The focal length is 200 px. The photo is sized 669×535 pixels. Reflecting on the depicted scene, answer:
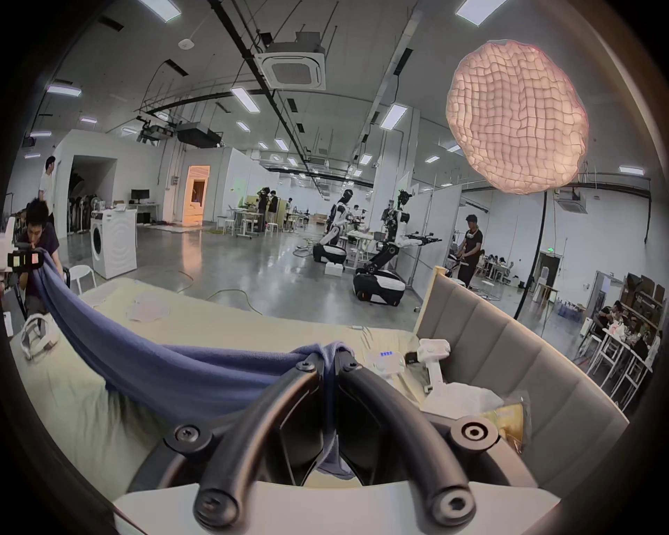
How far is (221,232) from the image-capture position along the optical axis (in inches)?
211.26

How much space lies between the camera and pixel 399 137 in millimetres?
5029

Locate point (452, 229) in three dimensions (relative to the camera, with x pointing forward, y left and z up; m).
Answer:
(2.223, -1.510, 0.495)

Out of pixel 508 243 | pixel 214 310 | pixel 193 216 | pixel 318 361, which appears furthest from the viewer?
pixel 193 216

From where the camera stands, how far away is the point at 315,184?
6560 millimetres

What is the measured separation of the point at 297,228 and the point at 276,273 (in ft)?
12.797

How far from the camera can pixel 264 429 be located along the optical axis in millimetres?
46

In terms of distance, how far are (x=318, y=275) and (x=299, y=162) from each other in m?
5.606

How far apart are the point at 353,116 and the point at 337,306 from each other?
6.233m

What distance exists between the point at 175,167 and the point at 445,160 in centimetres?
979.6

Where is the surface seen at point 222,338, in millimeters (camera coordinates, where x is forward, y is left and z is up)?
(692, 456, -288)

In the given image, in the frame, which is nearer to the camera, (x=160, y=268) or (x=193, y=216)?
(x=160, y=268)

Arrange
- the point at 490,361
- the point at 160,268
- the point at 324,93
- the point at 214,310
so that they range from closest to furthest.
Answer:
the point at 490,361 < the point at 214,310 < the point at 160,268 < the point at 324,93

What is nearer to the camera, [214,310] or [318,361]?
[318,361]

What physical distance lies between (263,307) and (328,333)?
49.77 inches

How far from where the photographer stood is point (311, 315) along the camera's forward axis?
78.01 inches

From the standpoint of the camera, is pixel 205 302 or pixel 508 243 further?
pixel 508 243

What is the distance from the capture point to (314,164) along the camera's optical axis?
6923 millimetres

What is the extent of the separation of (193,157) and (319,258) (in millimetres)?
6285

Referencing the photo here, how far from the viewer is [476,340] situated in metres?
0.554

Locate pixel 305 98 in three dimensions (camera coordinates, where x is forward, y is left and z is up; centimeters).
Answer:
(473.1, 94.5, 536.4)

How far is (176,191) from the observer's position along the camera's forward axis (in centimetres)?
539.4

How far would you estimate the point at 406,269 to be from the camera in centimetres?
369.0
